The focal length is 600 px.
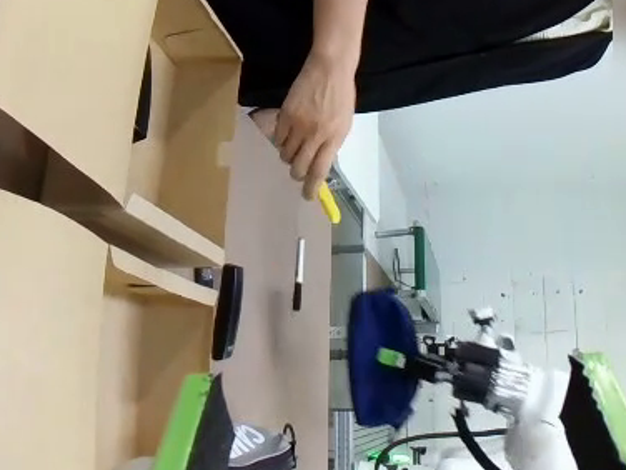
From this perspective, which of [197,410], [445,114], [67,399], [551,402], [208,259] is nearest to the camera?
[197,410]

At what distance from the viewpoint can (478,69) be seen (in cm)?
83.0

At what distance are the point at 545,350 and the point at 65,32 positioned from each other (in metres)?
3.25

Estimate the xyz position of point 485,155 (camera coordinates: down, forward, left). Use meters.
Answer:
(-0.441, 3.244, -0.955)

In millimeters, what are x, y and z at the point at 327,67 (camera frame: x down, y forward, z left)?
(-183, 645, -14)

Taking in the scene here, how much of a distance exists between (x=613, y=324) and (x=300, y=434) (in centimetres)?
264.6

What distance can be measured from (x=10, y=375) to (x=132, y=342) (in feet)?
0.91

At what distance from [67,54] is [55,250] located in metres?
0.12

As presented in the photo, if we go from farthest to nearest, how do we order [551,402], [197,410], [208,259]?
[551,402], [208,259], [197,410]

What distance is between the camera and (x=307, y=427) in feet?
3.51

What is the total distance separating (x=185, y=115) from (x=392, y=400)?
529mm

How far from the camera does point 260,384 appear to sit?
2.869 ft

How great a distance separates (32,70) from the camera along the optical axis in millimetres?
303

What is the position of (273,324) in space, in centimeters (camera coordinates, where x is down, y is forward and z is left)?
(14.0, 94.5, 6.3)

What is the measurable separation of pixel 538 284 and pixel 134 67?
316.7 centimetres

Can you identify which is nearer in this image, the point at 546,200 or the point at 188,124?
the point at 188,124

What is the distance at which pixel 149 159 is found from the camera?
0.62m

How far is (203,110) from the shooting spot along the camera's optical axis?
65.1 cm

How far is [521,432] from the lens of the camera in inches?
32.73

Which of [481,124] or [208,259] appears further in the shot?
[481,124]

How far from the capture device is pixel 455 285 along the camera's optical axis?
340.2cm

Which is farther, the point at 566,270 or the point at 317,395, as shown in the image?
the point at 566,270

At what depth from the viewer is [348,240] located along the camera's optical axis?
2231 mm
